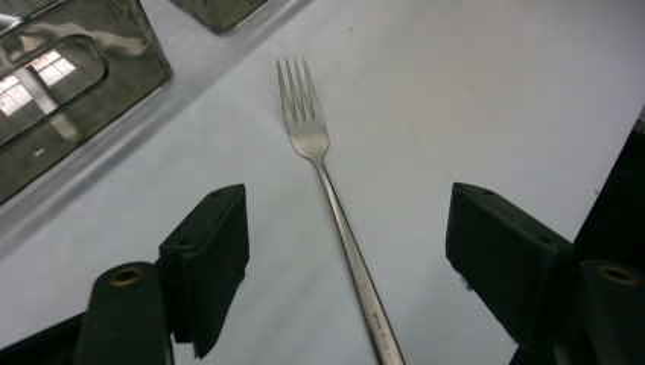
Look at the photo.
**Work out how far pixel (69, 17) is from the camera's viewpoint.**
14 cm

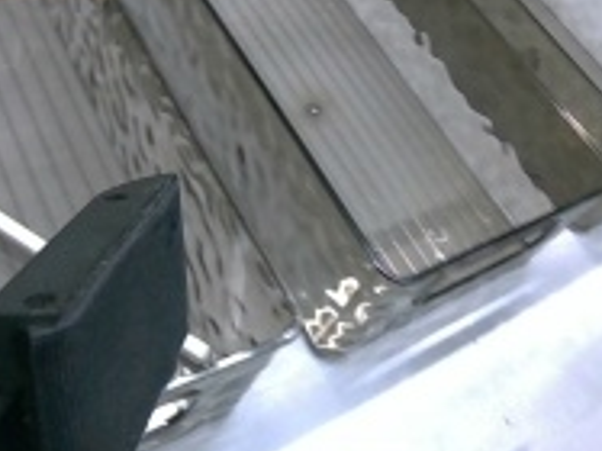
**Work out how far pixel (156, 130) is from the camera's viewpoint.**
29 cm

